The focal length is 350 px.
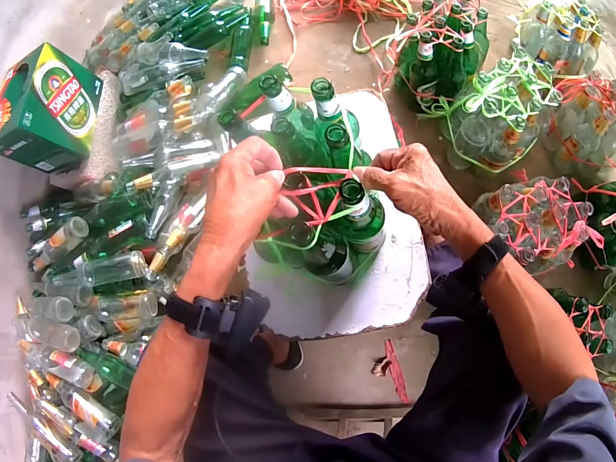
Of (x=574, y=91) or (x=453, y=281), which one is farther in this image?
(x=574, y=91)

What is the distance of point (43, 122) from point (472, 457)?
43.33 inches

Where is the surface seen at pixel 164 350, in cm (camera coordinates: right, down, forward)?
(-12.6, 10.7, 27.5)

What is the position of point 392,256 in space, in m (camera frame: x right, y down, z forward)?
(0.149, 0.043, 0.593)

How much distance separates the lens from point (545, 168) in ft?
2.479

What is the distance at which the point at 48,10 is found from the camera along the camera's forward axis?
757 millimetres

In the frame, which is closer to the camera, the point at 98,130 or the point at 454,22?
the point at 454,22

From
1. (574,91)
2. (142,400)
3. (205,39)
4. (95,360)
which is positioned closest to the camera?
(142,400)

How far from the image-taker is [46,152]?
743 mm

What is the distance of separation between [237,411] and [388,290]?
0.320m

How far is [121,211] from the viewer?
33.44 inches

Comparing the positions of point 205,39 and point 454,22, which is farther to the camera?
point 205,39

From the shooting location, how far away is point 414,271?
0.581 m

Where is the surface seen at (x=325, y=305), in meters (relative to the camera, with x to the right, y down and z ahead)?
(0.033, 0.130, 0.597)

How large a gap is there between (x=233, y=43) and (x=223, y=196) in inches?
35.63

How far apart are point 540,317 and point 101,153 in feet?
3.677

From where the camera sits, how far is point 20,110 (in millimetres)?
591

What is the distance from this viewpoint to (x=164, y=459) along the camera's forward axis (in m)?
0.254

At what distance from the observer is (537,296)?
269 mm

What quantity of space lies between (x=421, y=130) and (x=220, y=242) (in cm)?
71.0

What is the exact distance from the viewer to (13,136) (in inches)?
23.98

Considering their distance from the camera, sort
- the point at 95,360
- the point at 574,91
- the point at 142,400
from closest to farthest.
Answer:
the point at 142,400 < the point at 574,91 < the point at 95,360

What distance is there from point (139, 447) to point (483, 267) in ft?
1.218
